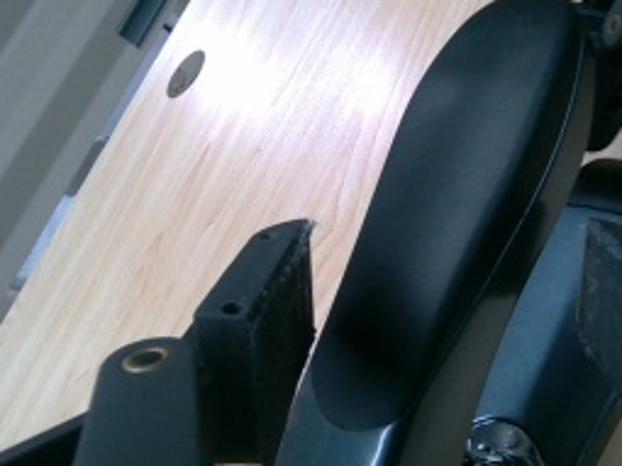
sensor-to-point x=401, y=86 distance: 0.277 meters
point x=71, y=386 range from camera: 0.380 meters
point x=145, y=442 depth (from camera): 0.058 meters
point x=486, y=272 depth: 0.080 meters
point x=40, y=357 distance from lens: 0.432 meters
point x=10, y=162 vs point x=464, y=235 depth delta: 1.305 meters
